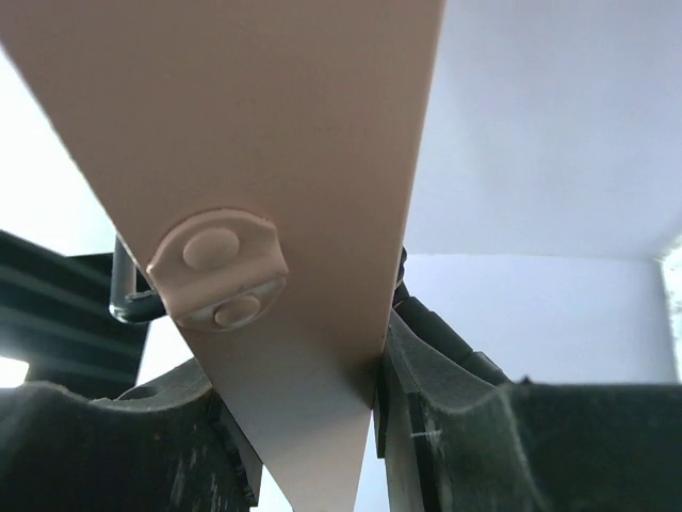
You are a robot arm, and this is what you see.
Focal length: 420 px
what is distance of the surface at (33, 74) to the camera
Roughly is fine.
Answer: 4 cm
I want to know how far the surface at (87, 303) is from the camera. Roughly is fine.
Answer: 184 cm
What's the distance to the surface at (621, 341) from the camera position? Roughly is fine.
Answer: 66 cm
